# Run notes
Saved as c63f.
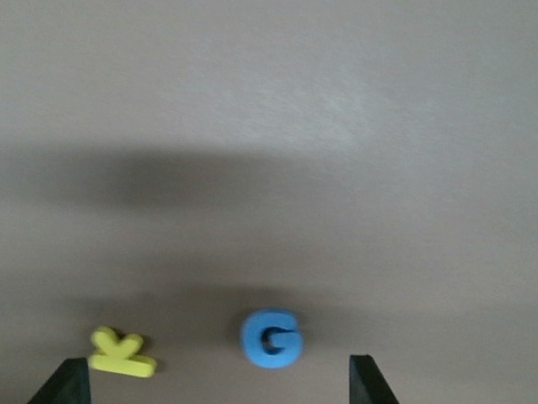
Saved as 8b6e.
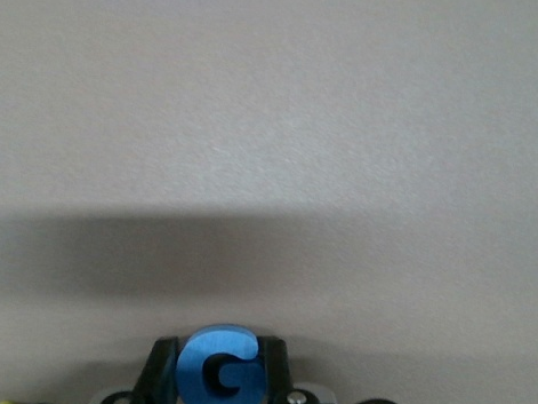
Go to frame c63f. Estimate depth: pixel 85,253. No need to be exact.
24 cm
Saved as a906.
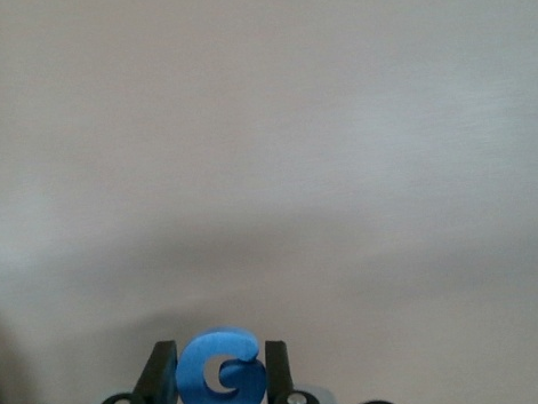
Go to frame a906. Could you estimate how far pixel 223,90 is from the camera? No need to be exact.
27 cm
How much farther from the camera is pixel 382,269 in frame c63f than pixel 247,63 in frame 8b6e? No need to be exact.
8 cm
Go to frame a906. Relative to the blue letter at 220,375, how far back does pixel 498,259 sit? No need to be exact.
11 cm
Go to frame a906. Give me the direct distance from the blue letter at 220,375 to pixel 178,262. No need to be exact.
12 cm
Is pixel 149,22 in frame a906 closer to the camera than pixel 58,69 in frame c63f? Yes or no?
No
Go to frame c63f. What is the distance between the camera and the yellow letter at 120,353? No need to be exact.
24 cm
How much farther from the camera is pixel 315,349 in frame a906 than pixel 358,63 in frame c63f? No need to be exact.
4 cm
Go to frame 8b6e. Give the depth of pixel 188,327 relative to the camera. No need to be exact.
16 cm
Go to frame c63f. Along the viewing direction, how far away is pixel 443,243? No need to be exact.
24 cm
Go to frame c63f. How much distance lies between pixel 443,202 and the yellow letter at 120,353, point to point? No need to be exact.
19 cm
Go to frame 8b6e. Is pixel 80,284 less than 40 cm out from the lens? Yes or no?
Yes
